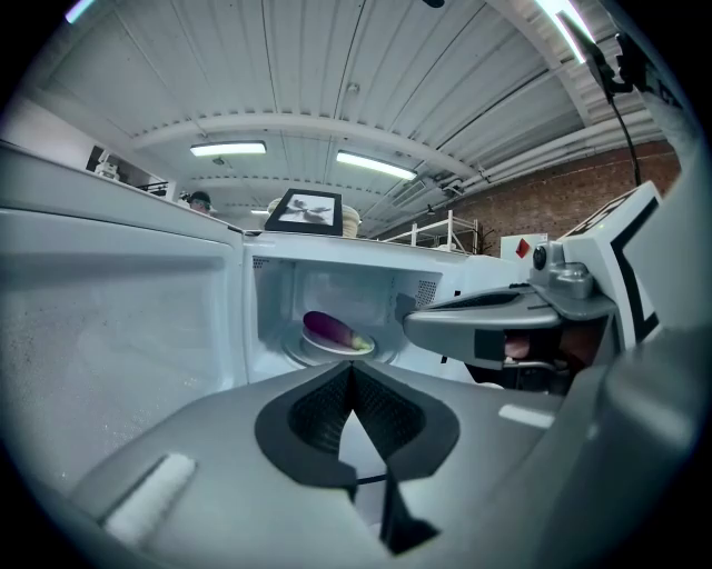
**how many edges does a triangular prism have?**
Nine edges

**Estimate the real-world distance between the spot at (x=497, y=229) and the spot at (x=392, y=268). Measure in m.**
Roughly 2.68 m

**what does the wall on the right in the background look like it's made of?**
It looks like it's made of reddish-brown brick.

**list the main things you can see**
An open microwave with an eggplant-like item on a dish, a framed picture on top, gripper jaws, ceiling lights and a brick wall.

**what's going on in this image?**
A gripper is in front of an open white microwave that has a purple, eggplant-like item on a dish inside, in a room with a white ceiling and a brick wall.

**Is the separation between the spot at (x=233, y=145) and the camera under 0.65 m? Answer yes or no.**
No

**Give the range difference of the spot at (x=250, y=210) relative to the point at pixel (x=333, y=345). Measure in m.**
Roughly 3.49 m

